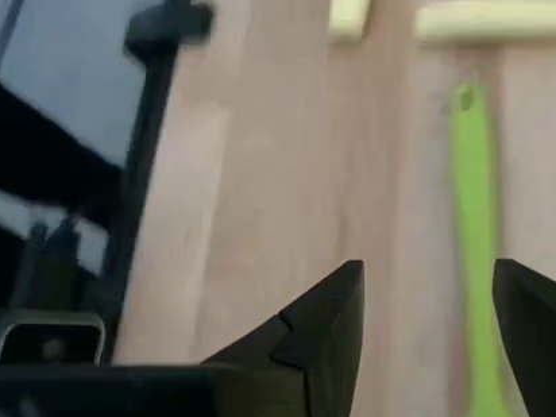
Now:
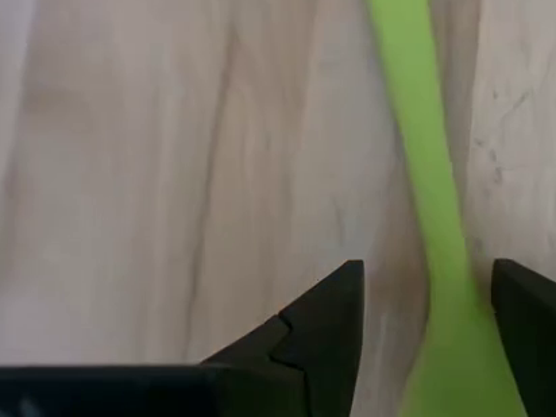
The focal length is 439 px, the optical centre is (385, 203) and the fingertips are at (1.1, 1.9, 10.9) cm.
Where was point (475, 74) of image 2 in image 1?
[509, 246]
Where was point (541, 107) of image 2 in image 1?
out of view
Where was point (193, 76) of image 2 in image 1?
[317, 245]
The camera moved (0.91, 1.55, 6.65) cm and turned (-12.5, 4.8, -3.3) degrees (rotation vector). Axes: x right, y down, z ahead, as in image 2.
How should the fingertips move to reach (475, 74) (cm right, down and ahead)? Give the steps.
Match in image 1: (509, 246)
Lens distortion: small
With the camera's turn undone = (509, 246) rotated by (12.5, -4.8, 3.3) degrees = (470, 156)
Disparity in y = 156 - 74 = 82 px
Pixels from centre = 156 - 203 = -47 px
Depth = (focal length * move down - pixels from centre * move ahead) / disparity = (439 * 1.55 - (-47) * 6.65) / 82 = (680.45 - (-312.55)) / 82 = 993 / 82 = 12.1 cm
Right of the camera = (x - centre x) * depth / focal length = (475 - 385) * 12.1 / 439 = 2.5 cm
Down from the camera = (y - centre y) * depth / focal length = (74 - 203) * 12.1 / 439 = -3.6 cm
Offset = (right, down, depth) - fingertips = (2.5, -3.6, 12.1) - (1.1, 1.9, 10.9) = (1.4, -5.5, 1.2) cm
Between the fingers? no
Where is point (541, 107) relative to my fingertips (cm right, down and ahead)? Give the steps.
Match in image 1: out of view, so can't triangulate
Estimated depth ≈ 11.5 cm
Right of the camera = (x - centre x) * depth / focal length = (541 - 385) * 11.5 / 439 = 4.1 cm
Down from the camera = (y - centre y) * depth / focal length = (107 - 203) * 11.5 / 439 = -2.5 cm
Offset = (right, down, depth) - fingertips = (4.1, -2.5, 11.5) - (1.1, 1.9, 10.9) = (3.0, -4.4, 0.6) cm
Between the fingers? no
